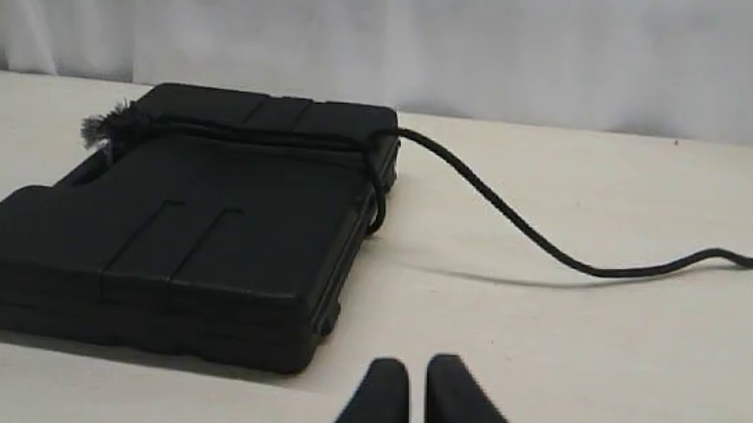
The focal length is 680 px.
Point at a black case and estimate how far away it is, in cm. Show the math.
Pixel: (204, 247)
Edge pixels: (18, 191), (360, 244)
Apparent span = √((360 − 18)² + (244 − 191)²) = 346 px
True span ≈ 21.0 cm
Distance = focal length × true span ÷ apparent span = 680 × 21.0 ÷ 346 = 41.3 cm
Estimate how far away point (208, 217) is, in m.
0.41
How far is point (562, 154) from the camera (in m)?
0.65
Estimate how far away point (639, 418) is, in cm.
36.7
